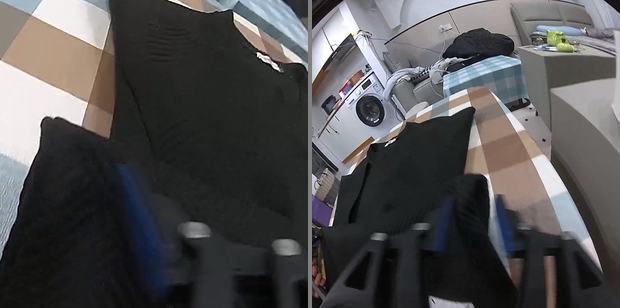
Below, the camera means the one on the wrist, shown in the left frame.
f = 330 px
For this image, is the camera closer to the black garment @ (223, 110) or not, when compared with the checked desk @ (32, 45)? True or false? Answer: False.
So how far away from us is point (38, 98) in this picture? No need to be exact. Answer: ~22 cm.
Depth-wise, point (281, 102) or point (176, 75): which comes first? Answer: Point (176, 75).
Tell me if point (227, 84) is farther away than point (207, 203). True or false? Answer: True.
